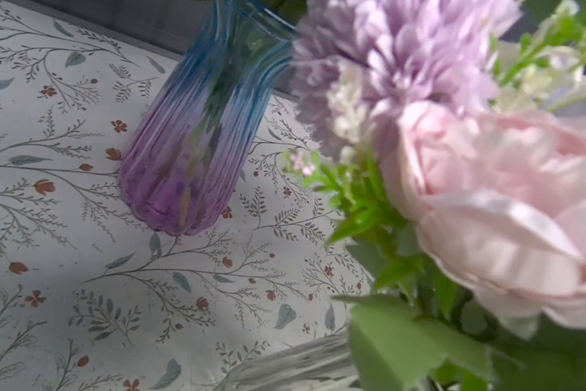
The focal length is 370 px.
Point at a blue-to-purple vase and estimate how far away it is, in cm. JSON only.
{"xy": [188, 153], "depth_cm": 29.1}
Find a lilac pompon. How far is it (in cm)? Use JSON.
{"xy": [419, 54], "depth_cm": 8.8}
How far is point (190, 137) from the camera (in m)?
0.283
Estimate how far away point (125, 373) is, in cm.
27.3
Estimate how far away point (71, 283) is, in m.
0.286
